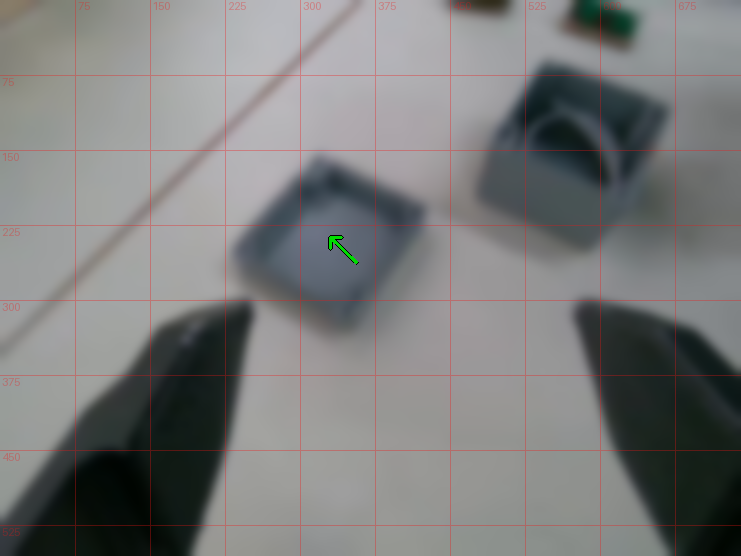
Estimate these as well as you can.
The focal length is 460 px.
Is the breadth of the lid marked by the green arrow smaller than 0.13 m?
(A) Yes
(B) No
(A) Yes
